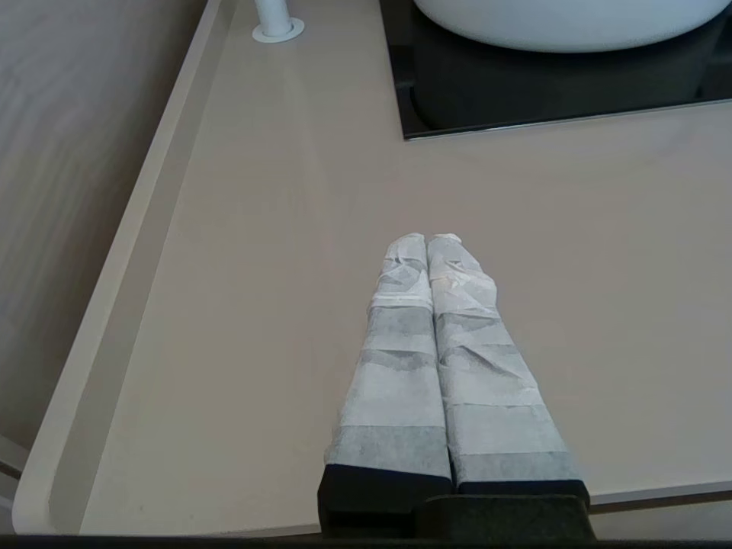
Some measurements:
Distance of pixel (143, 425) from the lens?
25.8 centimeters
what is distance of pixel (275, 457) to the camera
24.0 centimeters
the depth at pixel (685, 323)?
26.6 centimeters
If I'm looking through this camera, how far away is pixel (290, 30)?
53.7 centimeters
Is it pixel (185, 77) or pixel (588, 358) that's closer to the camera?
pixel (588, 358)
